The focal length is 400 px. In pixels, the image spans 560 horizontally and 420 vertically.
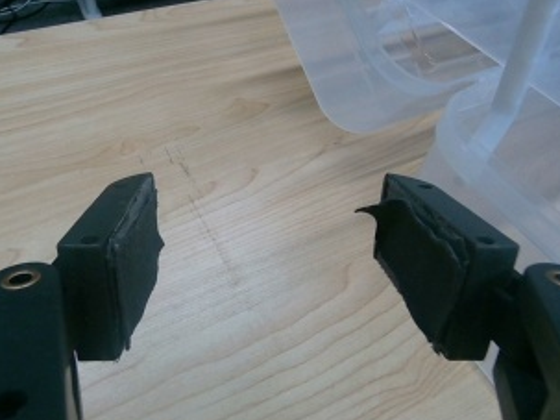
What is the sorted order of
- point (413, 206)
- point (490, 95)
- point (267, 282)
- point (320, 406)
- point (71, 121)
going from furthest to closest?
point (71, 121) > point (267, 282) > point (320, 406) > point (490, 95) > point (413, 206)

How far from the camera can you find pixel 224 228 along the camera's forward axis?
0.266m

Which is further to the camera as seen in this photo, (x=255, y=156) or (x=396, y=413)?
(x=255, y=156)

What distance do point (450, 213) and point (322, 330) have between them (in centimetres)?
16.1

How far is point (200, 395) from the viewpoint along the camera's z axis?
0.203 meters

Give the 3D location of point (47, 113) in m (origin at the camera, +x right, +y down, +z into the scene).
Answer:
(-0.186, -0.077, 0.302)

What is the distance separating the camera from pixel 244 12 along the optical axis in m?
0.432

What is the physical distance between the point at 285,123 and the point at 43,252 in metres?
0.206

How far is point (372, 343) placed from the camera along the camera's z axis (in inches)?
9.25

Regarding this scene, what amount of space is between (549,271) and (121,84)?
341mm

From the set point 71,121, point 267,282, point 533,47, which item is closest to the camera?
point 533,47

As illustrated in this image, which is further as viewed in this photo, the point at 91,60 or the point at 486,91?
the point at 91,60

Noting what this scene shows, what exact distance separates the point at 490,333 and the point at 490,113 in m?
0.138

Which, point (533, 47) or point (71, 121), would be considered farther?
point (71, 121)

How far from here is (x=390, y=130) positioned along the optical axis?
34.8 cm

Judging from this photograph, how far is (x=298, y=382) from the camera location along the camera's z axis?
21.6 centimetres

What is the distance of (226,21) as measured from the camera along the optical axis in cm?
41.5

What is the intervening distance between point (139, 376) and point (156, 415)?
2.1 cm

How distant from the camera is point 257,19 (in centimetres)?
42.5

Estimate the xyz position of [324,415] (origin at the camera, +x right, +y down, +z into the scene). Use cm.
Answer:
(2.2, 10.5, 20.8)

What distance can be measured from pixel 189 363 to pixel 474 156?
0.175m

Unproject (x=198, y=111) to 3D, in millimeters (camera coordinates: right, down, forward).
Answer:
(-68, -81, 329)

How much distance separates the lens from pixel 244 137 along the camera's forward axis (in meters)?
0.318
